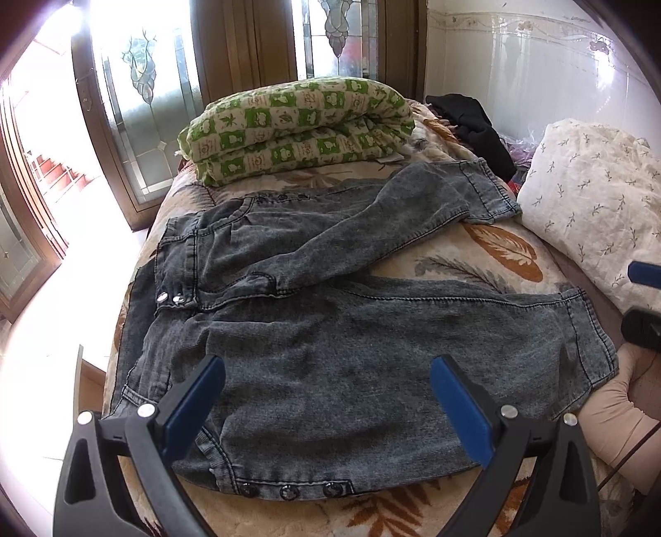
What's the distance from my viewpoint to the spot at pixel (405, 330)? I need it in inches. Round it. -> 9 inches
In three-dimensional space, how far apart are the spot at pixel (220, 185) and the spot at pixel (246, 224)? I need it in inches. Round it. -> 8 inches
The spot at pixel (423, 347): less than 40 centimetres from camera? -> yep
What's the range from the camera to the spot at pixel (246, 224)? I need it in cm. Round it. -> 31 centimetres
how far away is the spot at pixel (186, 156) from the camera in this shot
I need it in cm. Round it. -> 38 centimetres
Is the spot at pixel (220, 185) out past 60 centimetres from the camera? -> nope
